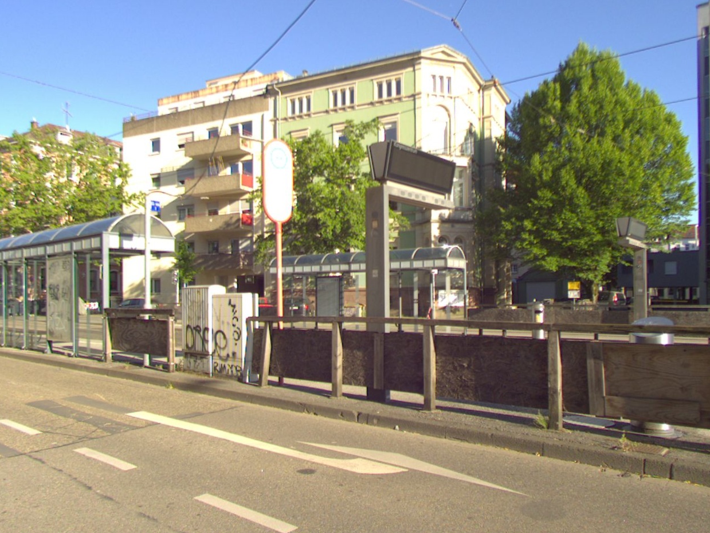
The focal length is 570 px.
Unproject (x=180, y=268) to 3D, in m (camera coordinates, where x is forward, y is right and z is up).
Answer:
(39.00, -12.04, -0.12)

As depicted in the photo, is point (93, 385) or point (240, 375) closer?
point (240, 375)

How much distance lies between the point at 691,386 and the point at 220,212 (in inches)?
1589

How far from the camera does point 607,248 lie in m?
32.4

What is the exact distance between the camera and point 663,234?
95.3 feet

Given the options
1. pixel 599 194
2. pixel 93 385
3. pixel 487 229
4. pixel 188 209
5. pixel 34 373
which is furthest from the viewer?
pixel 188 209

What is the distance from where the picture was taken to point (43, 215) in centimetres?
3939

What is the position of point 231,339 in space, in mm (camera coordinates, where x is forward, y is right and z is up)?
(8785, -1914, -1104)

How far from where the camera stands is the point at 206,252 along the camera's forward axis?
4336cm

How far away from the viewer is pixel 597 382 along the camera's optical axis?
528 cm

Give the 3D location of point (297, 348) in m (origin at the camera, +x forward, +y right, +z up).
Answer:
(7.88, -0.80, -1.11)

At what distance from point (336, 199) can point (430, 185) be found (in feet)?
75.6

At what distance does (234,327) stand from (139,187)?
137 feet

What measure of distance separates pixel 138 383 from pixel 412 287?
27344 millimetres

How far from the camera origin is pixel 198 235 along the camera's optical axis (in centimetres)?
4295

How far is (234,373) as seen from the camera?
8.70 metres

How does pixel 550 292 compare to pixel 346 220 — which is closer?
pixel 346 220

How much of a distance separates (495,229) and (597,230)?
5.51m

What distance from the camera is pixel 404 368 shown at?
22.0ft

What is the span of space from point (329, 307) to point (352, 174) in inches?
665

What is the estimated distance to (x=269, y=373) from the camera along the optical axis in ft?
27.1

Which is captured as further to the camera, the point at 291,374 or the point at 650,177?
the point at 650,177

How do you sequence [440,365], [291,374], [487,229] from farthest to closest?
[487,229], [291,374], [440,365]
